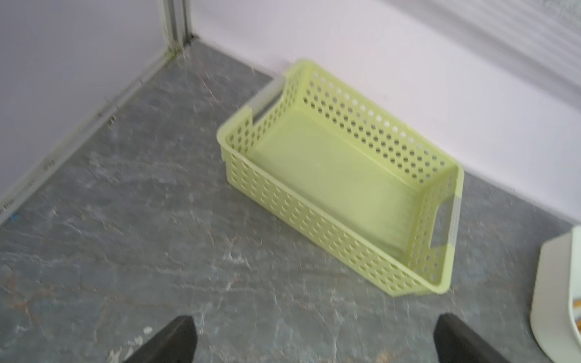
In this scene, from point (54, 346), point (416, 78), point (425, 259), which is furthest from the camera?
point (416, 78)

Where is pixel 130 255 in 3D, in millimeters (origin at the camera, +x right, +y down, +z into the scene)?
(-168, 74, 271)

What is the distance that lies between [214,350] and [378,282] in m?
0.200

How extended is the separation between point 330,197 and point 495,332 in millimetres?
301

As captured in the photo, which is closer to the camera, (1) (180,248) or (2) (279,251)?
(1) (180,248)

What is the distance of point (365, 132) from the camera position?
1.326 feet

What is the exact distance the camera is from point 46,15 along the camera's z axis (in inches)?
11.03

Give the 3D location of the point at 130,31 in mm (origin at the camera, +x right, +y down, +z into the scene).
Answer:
(-236, -208, 393)

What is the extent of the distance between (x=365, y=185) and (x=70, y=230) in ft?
1.225

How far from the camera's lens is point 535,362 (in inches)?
12.41

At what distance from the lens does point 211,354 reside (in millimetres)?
243

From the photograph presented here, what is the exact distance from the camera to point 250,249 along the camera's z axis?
0.302 meters

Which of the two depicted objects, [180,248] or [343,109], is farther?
[343,109]

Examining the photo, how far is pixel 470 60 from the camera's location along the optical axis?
1.250 feet

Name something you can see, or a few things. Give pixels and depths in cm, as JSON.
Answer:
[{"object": "green basket", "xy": [315, 221], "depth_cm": 28.1}]

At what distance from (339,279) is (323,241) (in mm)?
51

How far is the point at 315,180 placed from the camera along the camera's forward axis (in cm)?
37.5

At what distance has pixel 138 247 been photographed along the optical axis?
0.277 meters
